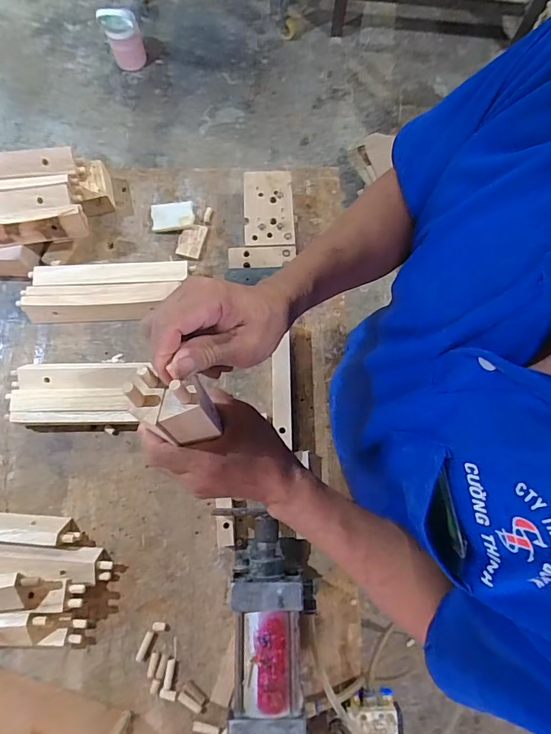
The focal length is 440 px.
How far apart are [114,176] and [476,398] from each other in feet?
2.498

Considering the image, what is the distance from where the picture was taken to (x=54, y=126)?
1783 mm

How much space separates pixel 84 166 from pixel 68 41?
1.625m

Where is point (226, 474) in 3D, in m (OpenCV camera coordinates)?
(-0.042, 0.093, 0.380)

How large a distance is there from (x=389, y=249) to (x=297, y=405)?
12.99 inches

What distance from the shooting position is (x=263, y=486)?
403 millimetres

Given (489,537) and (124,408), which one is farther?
(124,408)

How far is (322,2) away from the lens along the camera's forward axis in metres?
1.920

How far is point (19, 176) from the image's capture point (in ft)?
2.339

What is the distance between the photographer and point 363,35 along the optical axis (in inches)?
72.57

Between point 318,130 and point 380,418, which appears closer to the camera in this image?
point 380,418

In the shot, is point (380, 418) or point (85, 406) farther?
point (85, 406)

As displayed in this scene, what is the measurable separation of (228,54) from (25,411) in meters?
1.823

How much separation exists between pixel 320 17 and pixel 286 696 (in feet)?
7.747

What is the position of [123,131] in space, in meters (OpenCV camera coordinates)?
(-0.611, -0.946, 1.770)

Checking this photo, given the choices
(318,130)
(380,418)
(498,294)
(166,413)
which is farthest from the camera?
(318,130)

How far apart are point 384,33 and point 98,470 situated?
81.76 inches

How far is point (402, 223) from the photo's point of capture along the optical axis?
438 millimetres

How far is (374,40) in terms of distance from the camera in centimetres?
183.7

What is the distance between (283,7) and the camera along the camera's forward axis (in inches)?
69.03

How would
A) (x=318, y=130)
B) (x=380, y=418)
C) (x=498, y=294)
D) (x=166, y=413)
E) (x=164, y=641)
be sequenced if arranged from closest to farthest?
(x=498, y=294), (x=166, y=413), (x=380, y=418), (x=164, y=641), (x=318, y=130)

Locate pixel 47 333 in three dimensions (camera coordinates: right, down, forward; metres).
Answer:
(-0.381, -0.056, 0.735)

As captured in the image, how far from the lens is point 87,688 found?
60.8 cm
